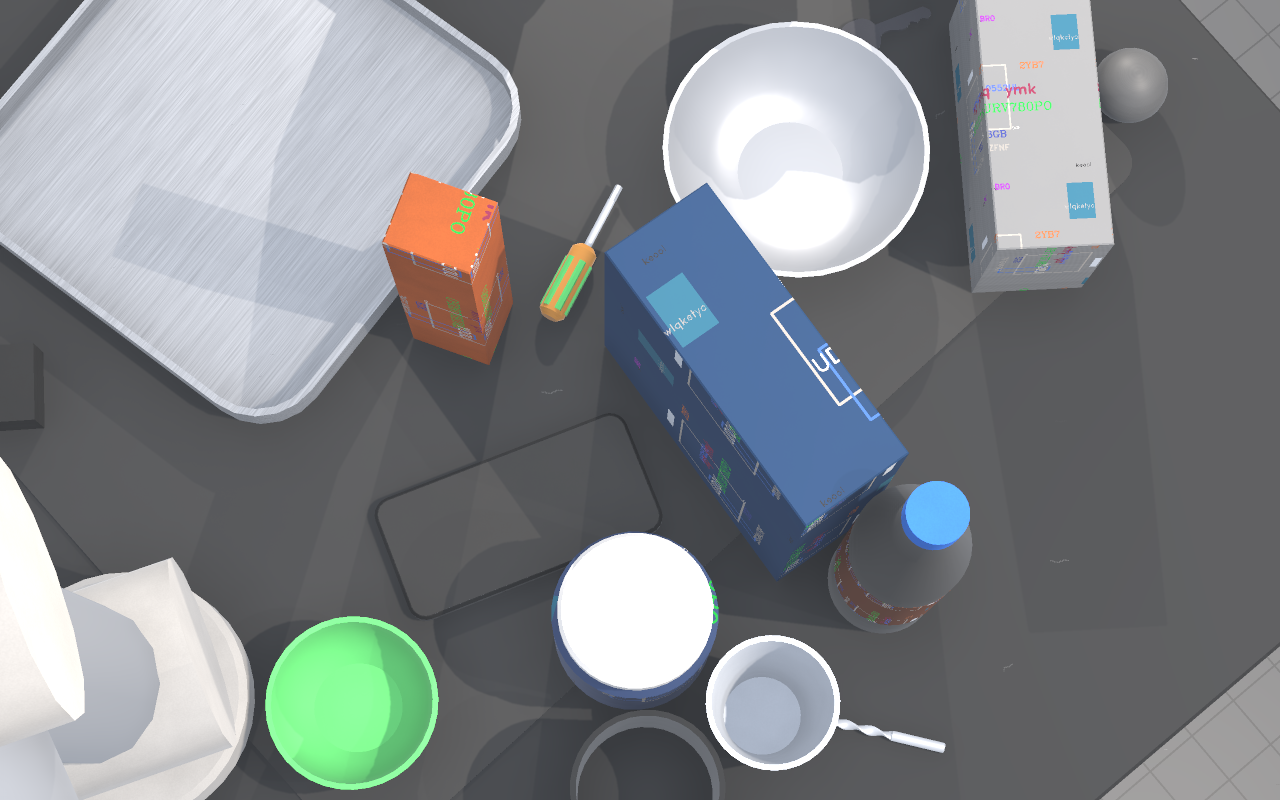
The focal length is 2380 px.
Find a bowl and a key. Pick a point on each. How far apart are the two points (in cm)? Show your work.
Bowl: at (801, 144), depth ≈ 137.4 cm
Key: at (890, 25), depth ≈ 139.1 cm
Gap across the image ≈ 8.9 cm
Depth gap = 139.1 − 137.4 = 1.7 cm
Distance = √(gap across the image² + depth gap²) = √(8.9² + 1.7²) = 9.1 cm
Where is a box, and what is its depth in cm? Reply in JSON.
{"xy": [1030, 143], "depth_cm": 128.4}
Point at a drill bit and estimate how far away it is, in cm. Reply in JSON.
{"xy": [894, 736], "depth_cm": 130.4}
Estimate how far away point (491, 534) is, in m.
1.320
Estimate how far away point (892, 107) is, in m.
1.351
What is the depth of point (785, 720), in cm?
130.7
